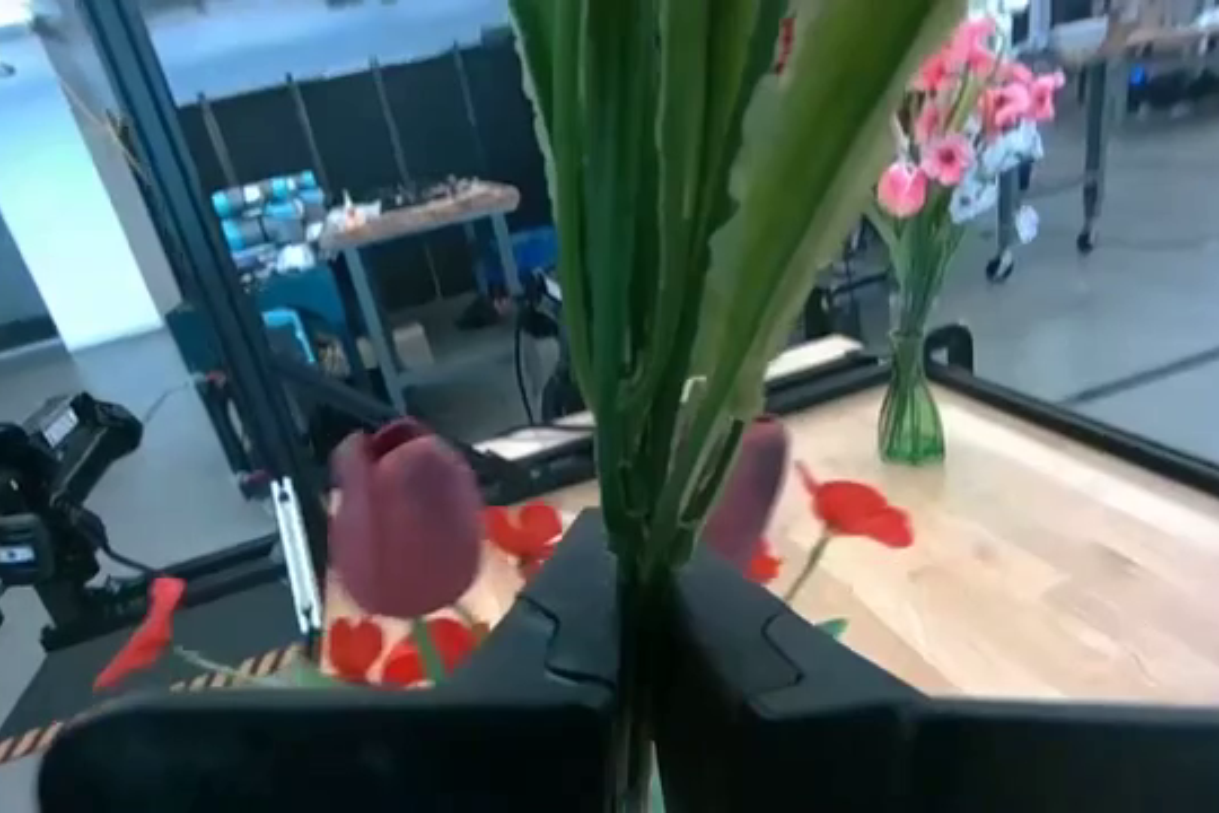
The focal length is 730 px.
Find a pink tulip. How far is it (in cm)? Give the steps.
Location: (409, 516)
Endpoints: (406, 418), (406, 617)
Size in pixels = 617 - 418 = 199 px
True size ~ 4.5 cm
Distance from the camera = focal length * true size / size in pixels = 730 * 4.5 / 199 = 16.5 cm
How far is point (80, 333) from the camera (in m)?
4.795
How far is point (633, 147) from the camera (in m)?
0.070
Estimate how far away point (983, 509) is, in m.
0.627
